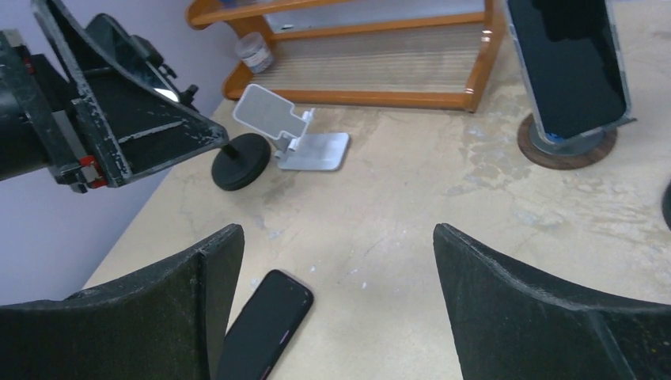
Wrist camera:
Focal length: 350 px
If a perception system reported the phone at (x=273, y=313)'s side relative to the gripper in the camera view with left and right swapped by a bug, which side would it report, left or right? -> right
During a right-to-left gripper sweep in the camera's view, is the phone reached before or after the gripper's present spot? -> after
